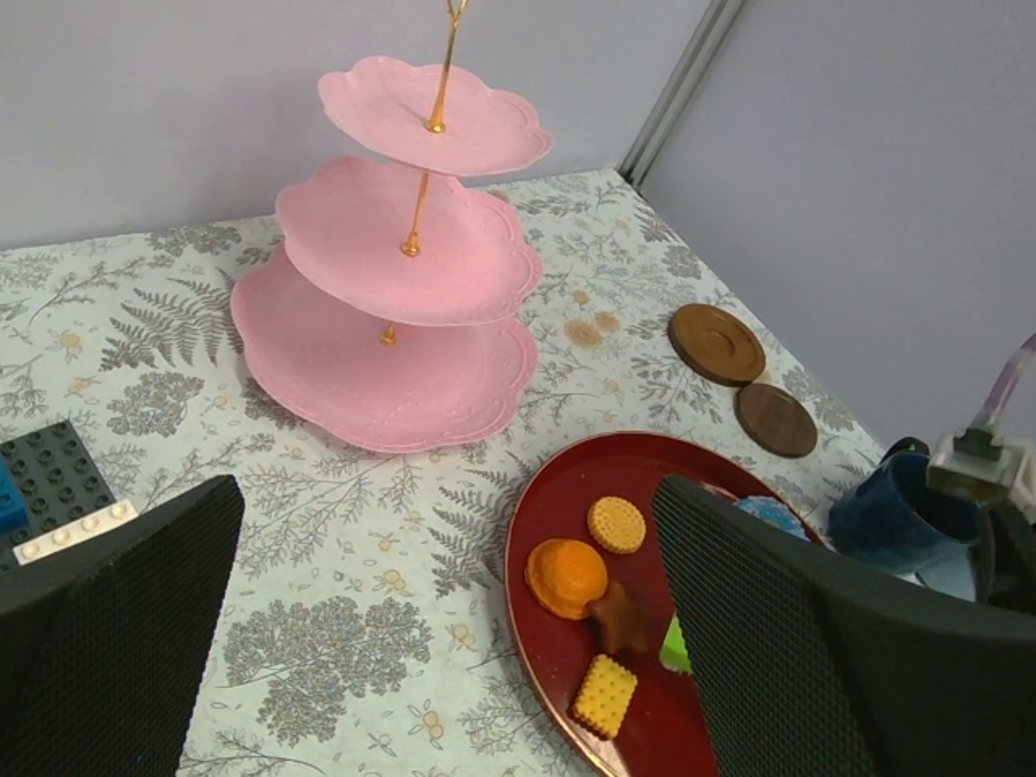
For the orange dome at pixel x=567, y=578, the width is 5.8 centimeters.
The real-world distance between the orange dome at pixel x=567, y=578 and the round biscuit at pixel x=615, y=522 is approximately 8.0 centimeters.
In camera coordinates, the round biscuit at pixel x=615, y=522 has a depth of 54.7 centimeters.
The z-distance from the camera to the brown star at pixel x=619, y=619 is 48.8 centimeters.
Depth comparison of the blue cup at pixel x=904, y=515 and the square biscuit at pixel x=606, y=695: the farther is the blue cup.
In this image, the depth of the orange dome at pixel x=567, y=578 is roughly 49.0 centimeters.
